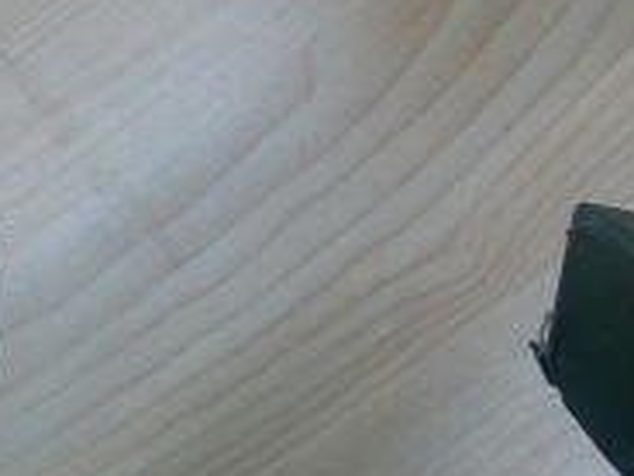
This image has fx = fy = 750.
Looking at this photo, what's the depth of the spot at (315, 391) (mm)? 183
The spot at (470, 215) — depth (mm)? 195
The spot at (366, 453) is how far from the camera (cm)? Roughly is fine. 18
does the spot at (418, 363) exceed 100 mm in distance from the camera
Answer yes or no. yes
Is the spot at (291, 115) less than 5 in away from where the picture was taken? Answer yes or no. no
